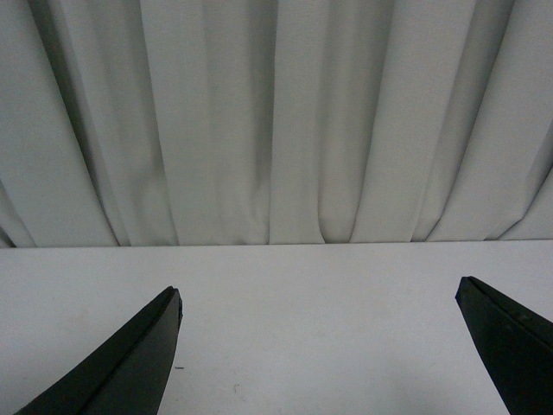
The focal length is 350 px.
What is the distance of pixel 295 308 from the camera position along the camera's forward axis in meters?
0.442

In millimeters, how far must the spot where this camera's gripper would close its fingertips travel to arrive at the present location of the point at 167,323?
39

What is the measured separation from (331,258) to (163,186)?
0.886 ft

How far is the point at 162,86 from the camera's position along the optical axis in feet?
1.292

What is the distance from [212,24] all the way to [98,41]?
0.130 m

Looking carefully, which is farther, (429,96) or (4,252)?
(4,252)

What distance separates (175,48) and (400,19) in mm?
238

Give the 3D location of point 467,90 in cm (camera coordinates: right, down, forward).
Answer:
(23.1, -14.7, 41.2)

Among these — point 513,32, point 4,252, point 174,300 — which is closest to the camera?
point 174,300

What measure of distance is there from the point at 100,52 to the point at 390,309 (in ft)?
1.506

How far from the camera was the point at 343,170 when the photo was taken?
472 mm

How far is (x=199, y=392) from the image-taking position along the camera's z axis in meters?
0.344

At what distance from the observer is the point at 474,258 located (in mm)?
523

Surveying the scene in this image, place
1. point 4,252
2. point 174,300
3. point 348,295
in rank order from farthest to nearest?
point 4,252 → point 348,295 → point 174,300

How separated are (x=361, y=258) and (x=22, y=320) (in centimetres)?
46.6

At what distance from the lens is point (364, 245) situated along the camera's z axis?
55.4 cm

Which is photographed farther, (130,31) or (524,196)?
(524,196)

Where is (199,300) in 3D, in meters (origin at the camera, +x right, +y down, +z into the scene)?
(-0.103, 0.118, 0.455)

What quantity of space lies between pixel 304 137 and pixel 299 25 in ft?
0.412

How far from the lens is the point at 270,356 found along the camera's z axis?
38.0cm

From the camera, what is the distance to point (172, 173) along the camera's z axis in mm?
462

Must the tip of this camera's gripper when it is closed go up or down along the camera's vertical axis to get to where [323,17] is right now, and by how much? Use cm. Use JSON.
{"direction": "up", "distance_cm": 22.3}

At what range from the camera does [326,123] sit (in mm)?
430

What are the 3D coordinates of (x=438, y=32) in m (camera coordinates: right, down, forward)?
(0.169, -0.187, 0.356)

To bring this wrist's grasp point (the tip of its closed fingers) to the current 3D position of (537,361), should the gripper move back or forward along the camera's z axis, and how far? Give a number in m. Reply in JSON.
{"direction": "back", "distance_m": 0.030}

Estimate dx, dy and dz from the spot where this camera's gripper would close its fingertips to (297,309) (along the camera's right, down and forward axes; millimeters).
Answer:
(19, 102, 341)

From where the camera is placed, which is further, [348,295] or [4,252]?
[4,252]
